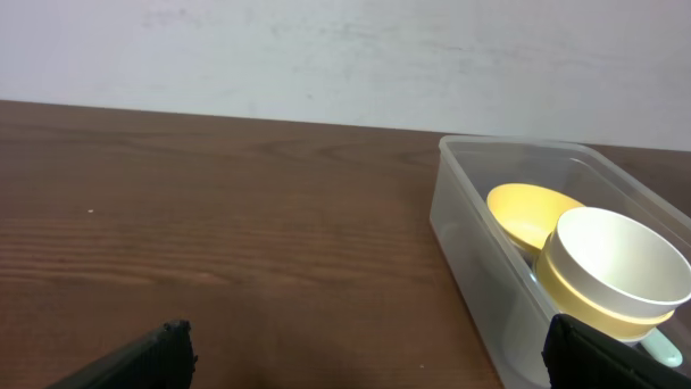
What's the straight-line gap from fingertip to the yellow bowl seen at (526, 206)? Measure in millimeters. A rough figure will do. ~337 millimetres
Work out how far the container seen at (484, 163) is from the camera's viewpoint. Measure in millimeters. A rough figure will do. ~393 millimetres
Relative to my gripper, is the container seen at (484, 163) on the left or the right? right
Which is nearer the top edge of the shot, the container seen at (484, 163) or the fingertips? the container seen at (484, 163)
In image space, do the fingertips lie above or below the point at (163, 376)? above
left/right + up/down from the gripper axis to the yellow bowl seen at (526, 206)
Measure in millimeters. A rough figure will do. 172 millimetres to the right, then 97 millimetres down
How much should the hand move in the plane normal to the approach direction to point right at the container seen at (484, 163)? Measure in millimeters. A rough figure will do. 131 millimetres to the right, then 60 millimetres down
